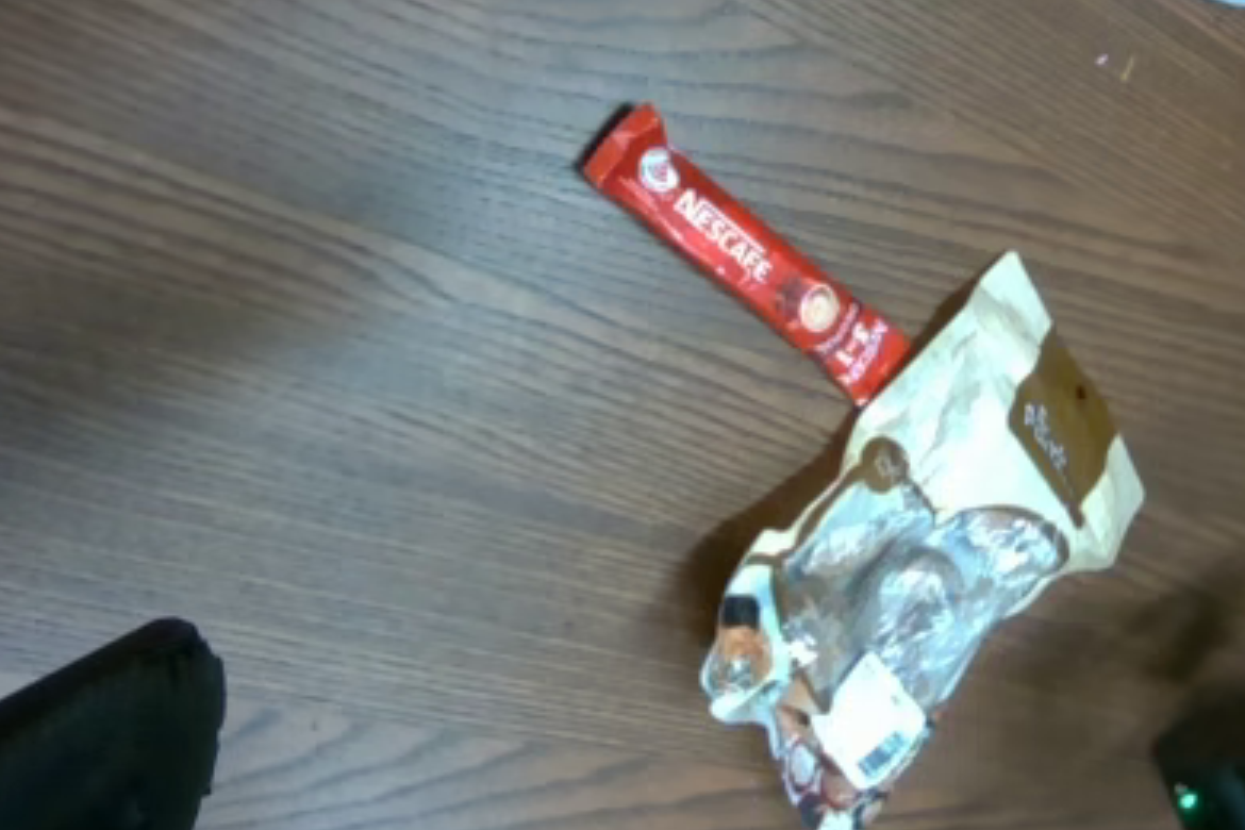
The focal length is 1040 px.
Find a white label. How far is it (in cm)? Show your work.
Location: (873, 723)
Opposite edges: (833, 759), (901, 691)
Apparent size = √((901 − 833)² + (759 − 691)²) = 96 px
Real size ≈ 3.8 cm
Depth = focal length × real size ÷ apparent size = 1040 × 3.8 ÷ 96 = 41.2 cm
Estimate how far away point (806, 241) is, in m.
0.408
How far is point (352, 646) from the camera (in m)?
0.353
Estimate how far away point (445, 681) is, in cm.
36.8
